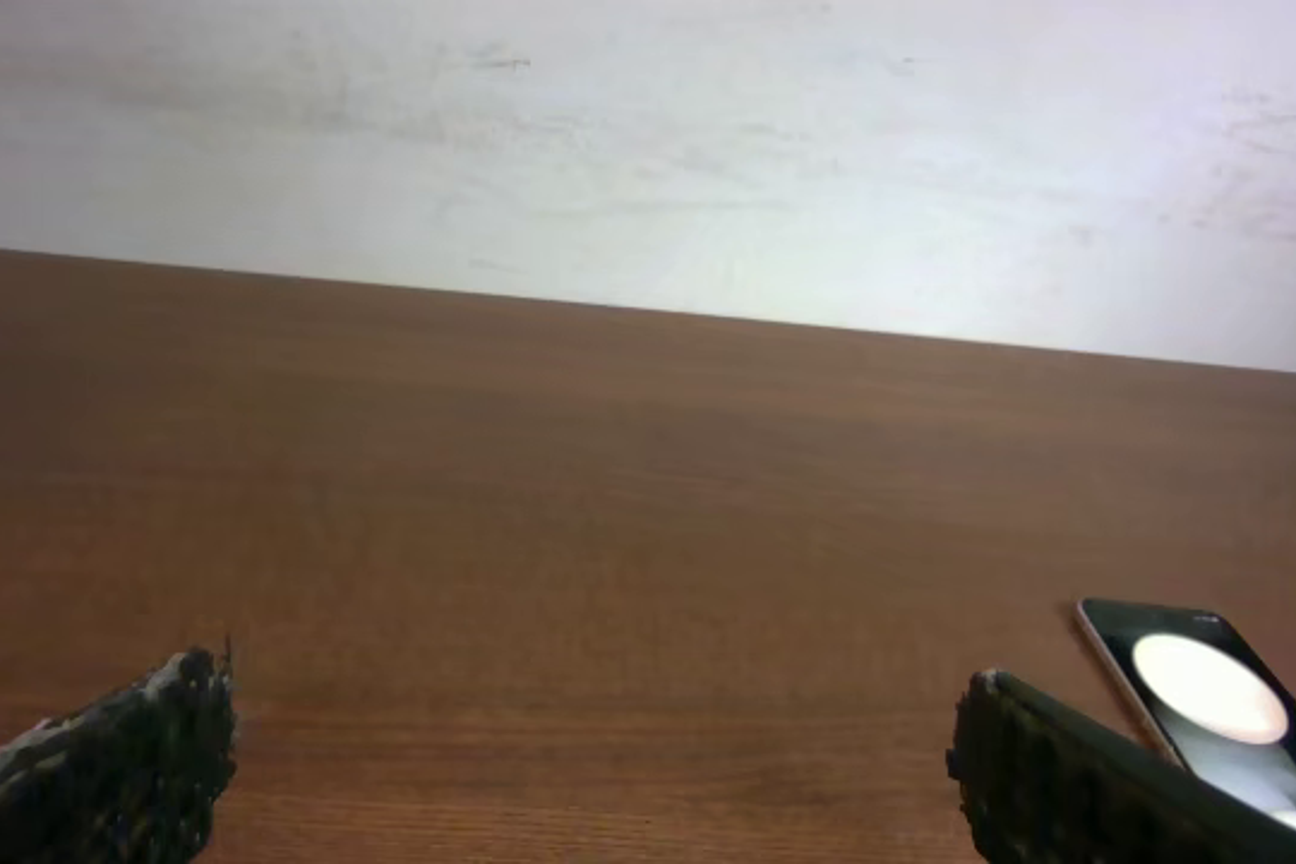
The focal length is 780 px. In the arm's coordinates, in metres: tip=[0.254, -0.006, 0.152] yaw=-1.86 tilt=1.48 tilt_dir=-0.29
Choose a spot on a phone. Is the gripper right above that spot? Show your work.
Phone: at (1227, 723)
Spot straight below the gripper: below the picture
Gap right in the picture ≈ 0.270 m
Gap up in the picture ≈ 0.145 m
Picture right, in the arm's axes = (cos(yaw), sin(yaw)) = (cos(-1.86), sin(-1.86)) = (-0.285, -0.958)
Picture up, in the arm's axes = (-sin(yaw), cos(yaw)) = (0.958, -0.285)
Move = gap right × picture right + gap up × picture up = 0.270 × (-0.285, -0.958) + 0.145 × (0.958, -0.285) = (0.062, -0.300) m
New position = tip + move = (0.254, -0.006) + (0.062, -0.300) = (0.316, -0.306) m
Length of the move = √(0.062² + (-0.300)²) = 0.306 m
Lined up (within 0.02 m)? 0.306 ≥ 0.02, so no
